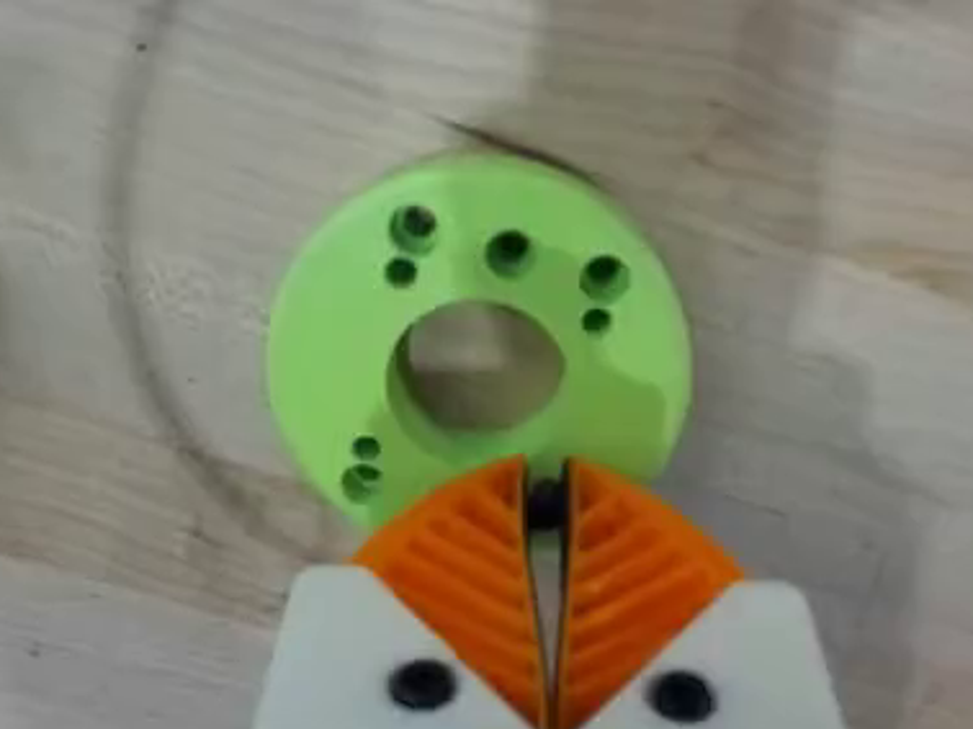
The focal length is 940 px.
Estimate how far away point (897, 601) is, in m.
0.241
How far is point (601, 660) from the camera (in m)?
0.156
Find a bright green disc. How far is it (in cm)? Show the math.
Position in the image: (480, 227)
Endpoints: (267, 365), (676, 295)
Size in the image = √((676 - 267)² + (365 - 295)²) = 415 px
True size ≈ 8.5 cm
Distance from the camera = focal length × true size / size in the image = 940 × 8.5 / 415 = 19.3 cm
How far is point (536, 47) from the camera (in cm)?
18.6
